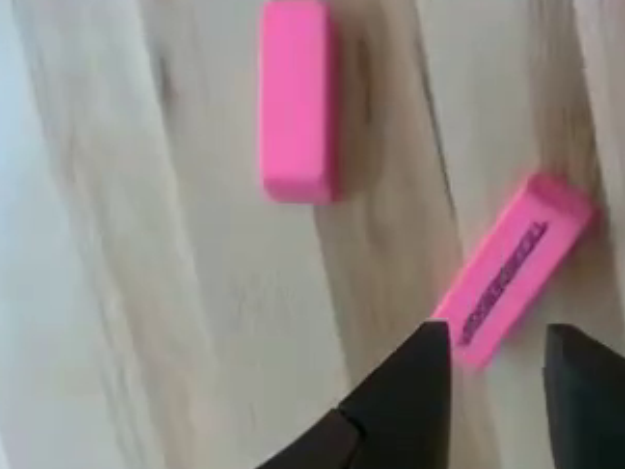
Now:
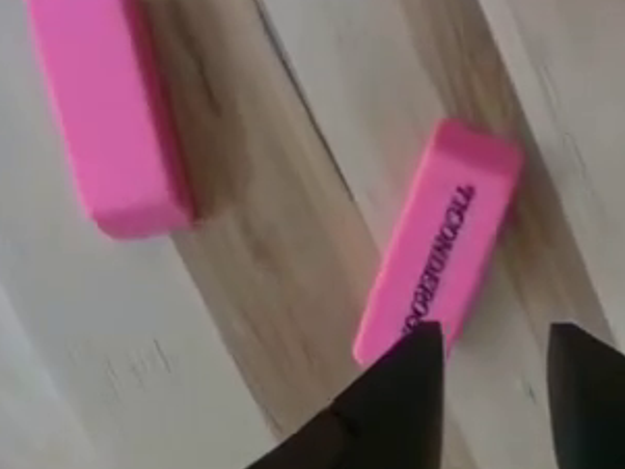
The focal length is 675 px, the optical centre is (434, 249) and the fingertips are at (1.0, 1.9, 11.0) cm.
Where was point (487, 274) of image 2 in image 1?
[541, 296]
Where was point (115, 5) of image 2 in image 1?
[319, 35]
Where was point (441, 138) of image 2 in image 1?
[532, 182]
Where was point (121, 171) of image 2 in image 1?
[291, 152]
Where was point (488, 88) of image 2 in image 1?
[579, 154]
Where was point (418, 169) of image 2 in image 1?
[510, 201]
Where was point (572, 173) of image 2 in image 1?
out of view
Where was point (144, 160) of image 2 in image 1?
[308, 148]
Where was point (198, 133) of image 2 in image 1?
[351, 137]
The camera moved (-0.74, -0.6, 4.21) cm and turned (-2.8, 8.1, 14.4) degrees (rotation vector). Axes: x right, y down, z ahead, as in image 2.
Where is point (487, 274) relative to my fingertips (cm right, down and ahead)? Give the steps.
In image 1: (541, 296)
Lens distortion: small
With the camera's turn undone = (541, 296) rotated by (2.8, -8.1, -14.4) degrees = (450, 247)
Disparity in x = 450 - 487 = -37 px
Pixels from centre = 450 - 434 = 16 px
Depth = (focal length * move right - pixels from centre * move ahead) / disparity = (675 * (-0.74) - 16 * 4.21) / (-37) = (-499.5 - 67.36) / (-37) = -566.86 / (-37) = 15.3 cm
Right of the camera = (x - centre x) * depth / focal length = (487 - 434) * 15.3 / 675 = 1.2 cm
Down from the camera = (y - centre y) * depth / focal length = (274 - 249) * 15.3 / 675 = 0.6 cm
Offset = (right, down, depth) - fingertips = (1.2, 0.6, 15.3) - (1.0, 1.9, 11.0) = (0.2, -1.3, 4.3) cm
Between the fingers? no
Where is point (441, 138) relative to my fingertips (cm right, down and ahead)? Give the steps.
In image 1: (532, 182)
Lens distortion: small
With the camera's turn undone = (532, 182) rotated by (2.8, -8.1, -14.4) degrees = (413, 139)
Disparity in x = 413 - 441 = -28 px
Pixels from centre = 413 - 434 = -21 px
Depth = (focal length * move right - pixels from centre * move ahead) / disparity = (675 * (-0.74) - (-21) * 4.21) / (-28) = (-499.5 - (-88.41)) / (-28) = -411.09 / (-28) = 14.7 cm
Right of the camera = (x - centre x) * depth / focal length = (441 - 434) * 14.7 / 675 = 0.2 cm
Down from the camera = (y - centre y) * depth / focal length = (138 - 249) * 14.7 / 675 = -2.4 cm
Offset = (right, down, depth) - fingertips = (0.2, -2.4, 14.7) - (1.0, 1.9, 11.0) = (-0.8, -4.3, 3.7) cm
Between the fingers? no
